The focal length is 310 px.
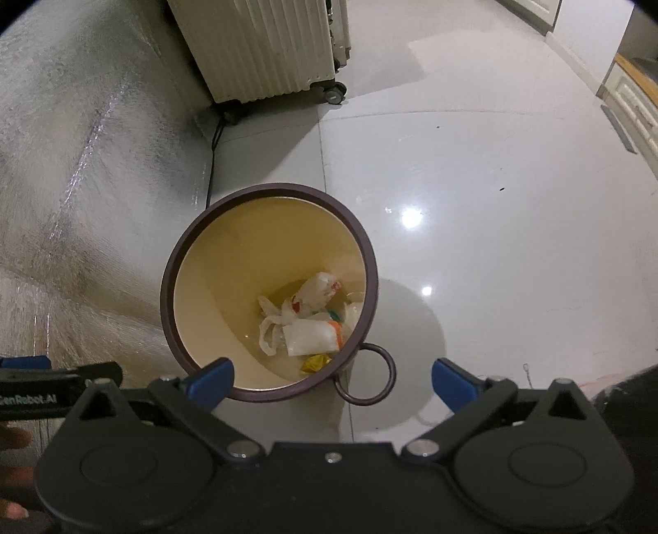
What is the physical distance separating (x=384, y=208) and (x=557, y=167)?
0.511 m

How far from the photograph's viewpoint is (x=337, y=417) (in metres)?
0.498

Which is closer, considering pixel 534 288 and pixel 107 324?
pixel 107 324

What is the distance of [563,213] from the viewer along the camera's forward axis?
567 mm

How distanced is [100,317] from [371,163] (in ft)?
2.005

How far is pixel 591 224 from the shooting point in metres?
0.550

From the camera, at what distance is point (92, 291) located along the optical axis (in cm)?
29.4

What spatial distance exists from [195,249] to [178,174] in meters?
0.279

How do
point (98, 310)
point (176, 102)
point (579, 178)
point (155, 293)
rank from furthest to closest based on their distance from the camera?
point (579, 178) → point (176, 102) → point (155, 293) → point (98, 310)

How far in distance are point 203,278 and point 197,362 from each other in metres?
0.125

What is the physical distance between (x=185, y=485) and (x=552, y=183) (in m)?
0.849

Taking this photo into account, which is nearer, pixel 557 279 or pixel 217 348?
pixel 217 348

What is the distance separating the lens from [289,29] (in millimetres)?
515

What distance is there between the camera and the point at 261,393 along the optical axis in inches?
10.56

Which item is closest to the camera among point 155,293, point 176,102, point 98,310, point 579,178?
point 98,310

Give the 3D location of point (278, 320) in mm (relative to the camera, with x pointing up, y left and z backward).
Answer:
(-62, 101, -535)

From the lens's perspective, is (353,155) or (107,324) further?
(353,155)

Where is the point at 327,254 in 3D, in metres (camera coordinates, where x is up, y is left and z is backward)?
(0.044, 0.011, -0.436)

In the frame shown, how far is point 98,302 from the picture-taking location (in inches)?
11.91

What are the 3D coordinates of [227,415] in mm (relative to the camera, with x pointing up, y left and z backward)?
(-245, 203, -515)

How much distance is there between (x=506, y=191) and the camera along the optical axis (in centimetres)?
60.1

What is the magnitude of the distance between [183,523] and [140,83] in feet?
2.028

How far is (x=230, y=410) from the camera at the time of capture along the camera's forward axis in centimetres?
51.7
